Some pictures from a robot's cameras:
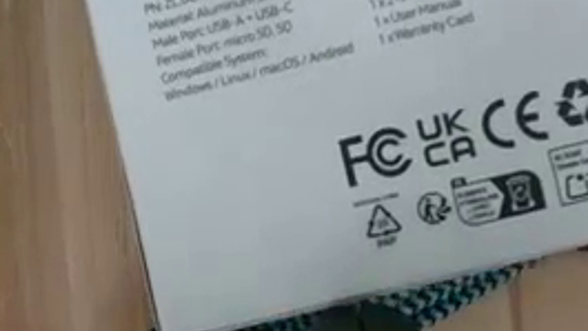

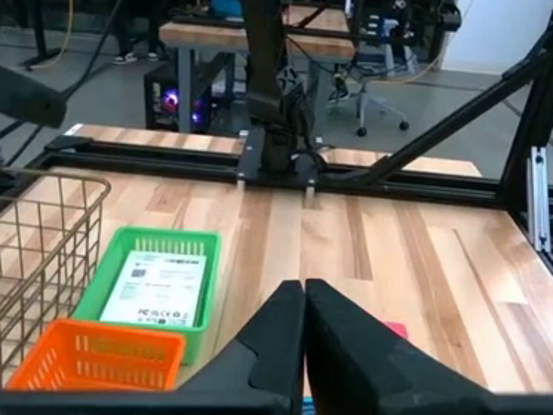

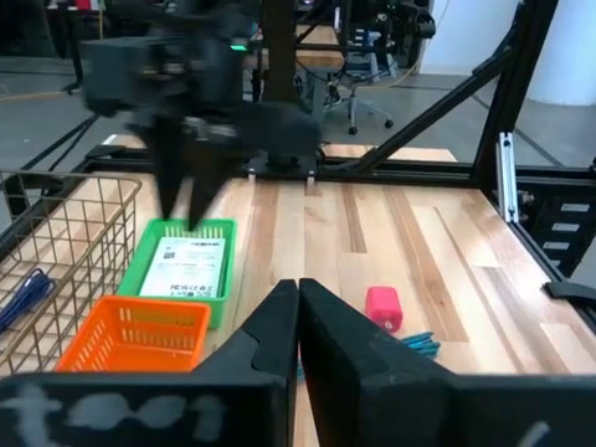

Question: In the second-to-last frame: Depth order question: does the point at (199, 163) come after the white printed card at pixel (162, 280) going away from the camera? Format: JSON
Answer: {"answer": true}

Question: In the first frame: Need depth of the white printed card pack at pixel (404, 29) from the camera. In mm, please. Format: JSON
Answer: {"answer_mm": 100}

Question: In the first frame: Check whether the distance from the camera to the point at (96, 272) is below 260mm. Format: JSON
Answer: {"answer": true}

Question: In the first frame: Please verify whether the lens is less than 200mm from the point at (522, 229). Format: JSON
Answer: {"answer": true}

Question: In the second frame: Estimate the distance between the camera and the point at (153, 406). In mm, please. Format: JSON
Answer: {"answer_mm": 34}

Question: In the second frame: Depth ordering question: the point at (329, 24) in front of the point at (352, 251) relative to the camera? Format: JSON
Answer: {"answer": false}

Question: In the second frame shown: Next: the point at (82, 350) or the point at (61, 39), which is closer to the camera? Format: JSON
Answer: {"answer": "point at (82, 350)"}

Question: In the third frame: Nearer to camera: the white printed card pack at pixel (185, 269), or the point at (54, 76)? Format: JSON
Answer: {"answer": "white printed card pack at pixel (185, 269)"}

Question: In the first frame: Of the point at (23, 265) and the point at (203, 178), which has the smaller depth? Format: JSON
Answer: {"answer": "point at (203, 178)"}

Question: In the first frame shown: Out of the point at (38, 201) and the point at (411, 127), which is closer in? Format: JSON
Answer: {"answer": "point at (411, 127)"}

